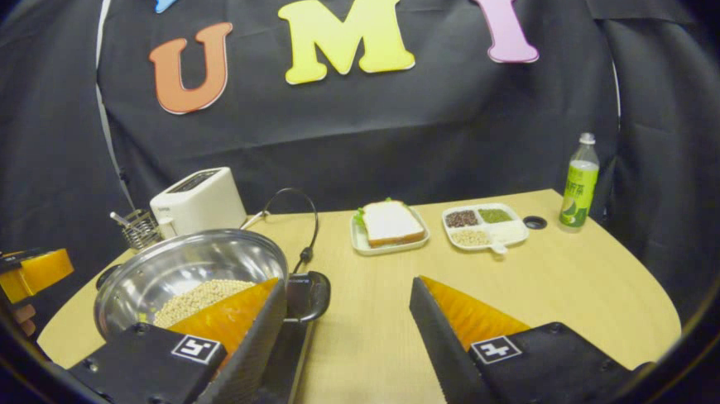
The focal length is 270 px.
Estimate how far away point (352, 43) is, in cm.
65.2
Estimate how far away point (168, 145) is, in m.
0.707
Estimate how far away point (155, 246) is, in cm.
31.1
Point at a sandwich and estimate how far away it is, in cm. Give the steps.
Location: (390, 222)
Endpoints: (361, 226), (416, 218)
Apparent span = sqrt((416 - 361)**2 + (226 - 218)**2) = 56 px
Real span ~ 11.1 cm
Depth = focal length * real span / apparent span = 270 * 11.1 / 56 = 53.5 cm
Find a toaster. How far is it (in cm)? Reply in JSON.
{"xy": [195, 206], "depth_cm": 45.7}
